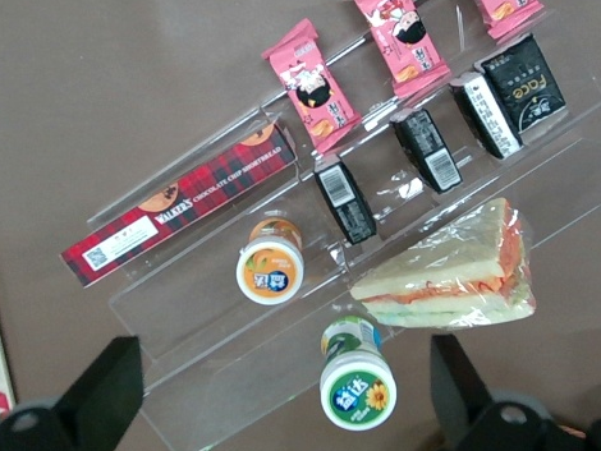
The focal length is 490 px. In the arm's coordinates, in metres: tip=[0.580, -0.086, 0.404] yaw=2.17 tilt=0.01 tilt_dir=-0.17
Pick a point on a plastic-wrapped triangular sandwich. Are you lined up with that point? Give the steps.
Plastic-wrapped triangular sandwich: at (462, 277)
Going straight down, the gripper lands at: (317, 169)
Error right in the picture ≈ 0.103 m
Error up in the picture ≈ -0.045 m
Picture right, in the arm's axes = (cos(yaw), sin(yaw)) = (cos(2.17), sin(2.17)) = (-0.564, 0.826)
Picture up, in the arm's axes = (-sin(yaw), cos(yaw)) = (-0.826, -0.564)
Move = error right * picture right + error up * picture up = 0.103 * (-0.564, 0.826) + (-0.045) * (-0.826, -0.564) = (-0.021, 0.110) m
New position = tip + move = (0.580, -0.086) + (-0.021, 0.110) = (0.559, 0.024) m
Distance to move = sqrt((-0.021)^2 + 0.110^2) = 0.112 m
Lined up (within 0.02 m)? 0.112 >= 0.02, so no
